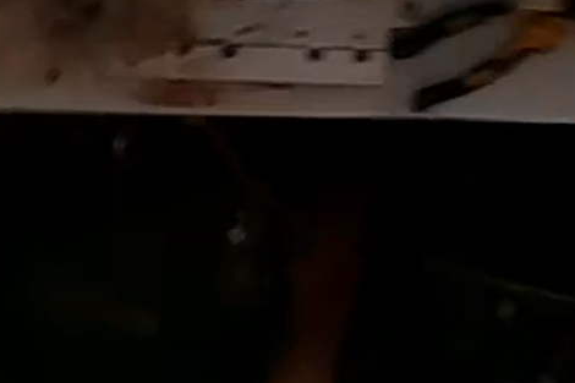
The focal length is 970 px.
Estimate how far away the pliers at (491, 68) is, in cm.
67.2
